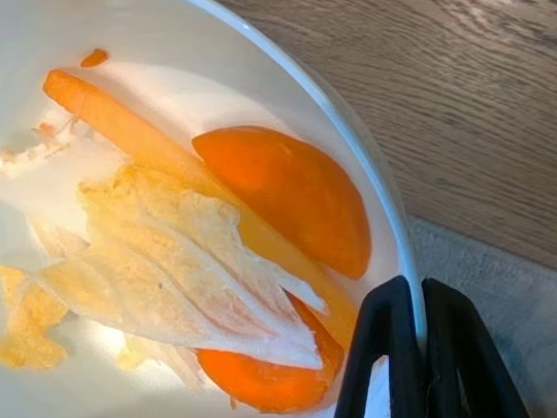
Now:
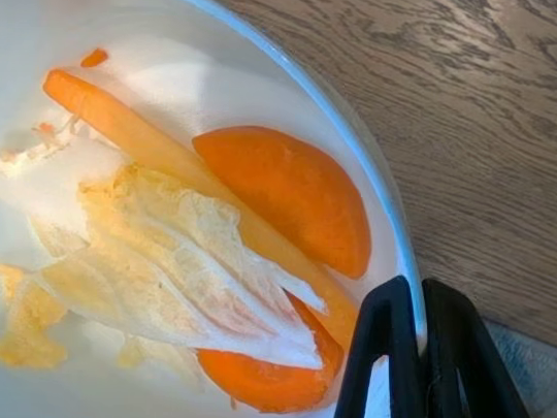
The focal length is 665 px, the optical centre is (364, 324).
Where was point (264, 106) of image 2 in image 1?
moved
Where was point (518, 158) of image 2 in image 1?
[475, 54]
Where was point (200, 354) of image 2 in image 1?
moved
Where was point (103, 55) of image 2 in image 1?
moved
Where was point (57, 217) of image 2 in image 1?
moved
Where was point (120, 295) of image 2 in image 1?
moved
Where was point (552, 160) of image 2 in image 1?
[510, 55]
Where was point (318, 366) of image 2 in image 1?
moved
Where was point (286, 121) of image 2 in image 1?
moved
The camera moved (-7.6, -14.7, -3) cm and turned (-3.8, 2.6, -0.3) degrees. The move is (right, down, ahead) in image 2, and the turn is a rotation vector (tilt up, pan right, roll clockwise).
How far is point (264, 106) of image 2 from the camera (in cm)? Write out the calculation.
Same point in image 1: it moved, so can't triangulate
Estimated depth ≈ 13.6 cm
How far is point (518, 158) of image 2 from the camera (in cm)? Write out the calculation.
Same point in image 1: (475, 54)
Lens distortion: small
Corrected for the turn = (475, 54) rotated by (3.8, -2.6, 0.3) degrees = (449, 4)
Parallax in y = 4 − 158 = -154 px
Pixels from centre = 4 − 324 = -320 px
Depth = (focal length × move down − pixels from centre × move ahead) / parallax = (665 × (-14.7) − (-320) × (-3)) / (-154) = (-9775.5 − 960) / (-154) = -10735.5 / (-154) = 69.7 cm
